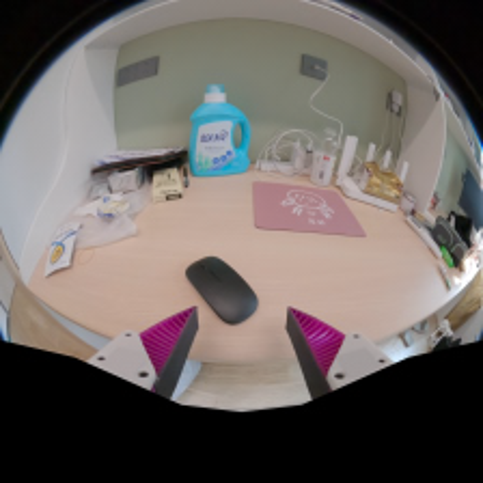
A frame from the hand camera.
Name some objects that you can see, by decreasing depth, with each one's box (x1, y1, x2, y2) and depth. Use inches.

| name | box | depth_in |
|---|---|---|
| clear plastic bottle | [310, 127, 339, 185] | 19.2 |
| blue detergent bottle | [190, 84, 250, 177] | 18.6 |
| gold foil package | [358, 162, 403, 205] | 17.3 |
| beige small box | [153, 168, 183, 203] | 16.4 |
| pink mouse pad | [252, 181, 367, 237] | 16.2 |
| white packet | [73, 194, 123, 218] | 14.4 |
| clear plastic bag | [69, 183, 151, 250] | 12.2 |
| black computer mouse | [185, 257, 259, 323] | 8.7 |

